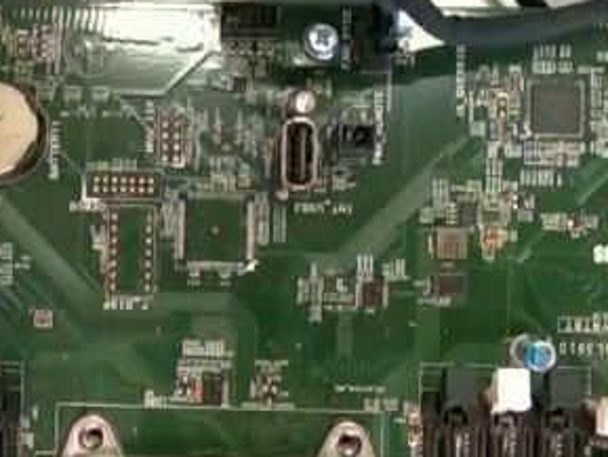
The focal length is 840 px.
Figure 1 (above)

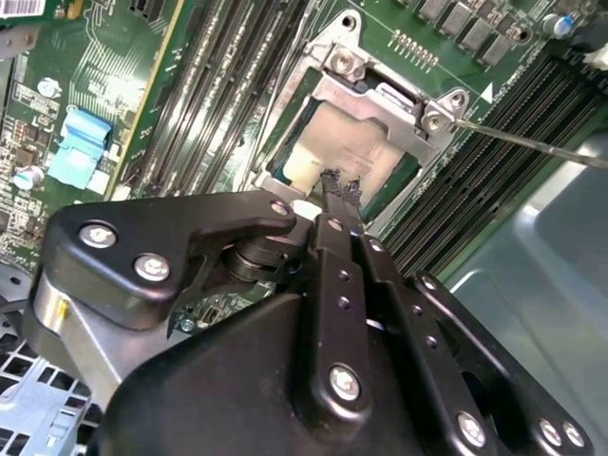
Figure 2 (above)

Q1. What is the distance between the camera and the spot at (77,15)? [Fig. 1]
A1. 7.2 inches or so.

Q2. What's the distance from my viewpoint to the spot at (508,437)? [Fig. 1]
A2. Roughly 7.1 inches.

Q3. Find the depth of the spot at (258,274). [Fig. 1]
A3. 7.2 inches, roughly.

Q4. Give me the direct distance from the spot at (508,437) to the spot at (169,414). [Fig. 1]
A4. 2.8 inches

